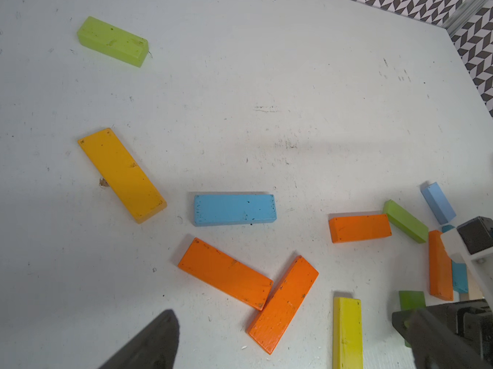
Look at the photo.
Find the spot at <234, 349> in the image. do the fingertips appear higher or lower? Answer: higher
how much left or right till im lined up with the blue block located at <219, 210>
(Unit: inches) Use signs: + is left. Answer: +2.6
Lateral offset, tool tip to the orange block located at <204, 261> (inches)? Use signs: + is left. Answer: +3.0
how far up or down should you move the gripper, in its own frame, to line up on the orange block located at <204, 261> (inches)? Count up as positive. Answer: -3.4
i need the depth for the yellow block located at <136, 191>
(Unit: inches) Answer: 9.3
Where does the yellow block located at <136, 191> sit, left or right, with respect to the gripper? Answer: left
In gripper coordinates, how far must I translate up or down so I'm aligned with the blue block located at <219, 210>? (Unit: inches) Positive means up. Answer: -2.3
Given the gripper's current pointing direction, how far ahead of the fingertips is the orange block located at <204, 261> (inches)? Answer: 4.5
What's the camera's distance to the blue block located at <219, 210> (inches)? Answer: 10.1
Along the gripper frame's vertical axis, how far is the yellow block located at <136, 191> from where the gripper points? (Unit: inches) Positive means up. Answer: -1.2
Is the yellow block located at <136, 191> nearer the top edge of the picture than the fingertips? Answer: yes
